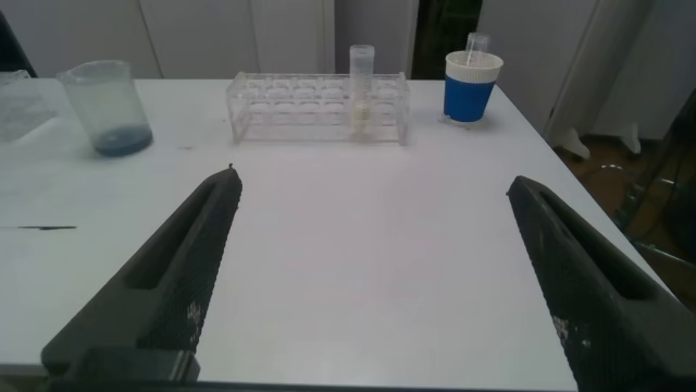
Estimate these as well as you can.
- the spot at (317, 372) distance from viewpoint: 24.5 cm
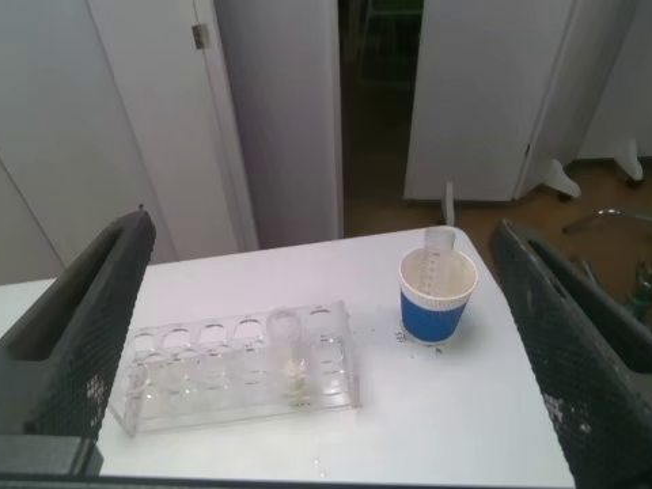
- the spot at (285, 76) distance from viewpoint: 107.6 cm
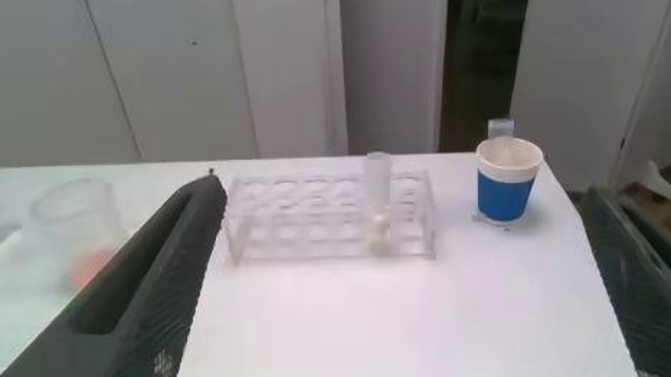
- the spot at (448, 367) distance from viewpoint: 41.1 cm
